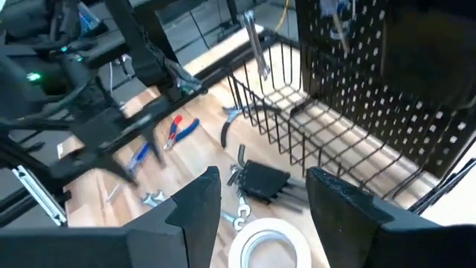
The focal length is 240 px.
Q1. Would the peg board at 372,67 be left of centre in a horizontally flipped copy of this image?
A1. yes

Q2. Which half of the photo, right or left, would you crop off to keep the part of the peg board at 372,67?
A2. left

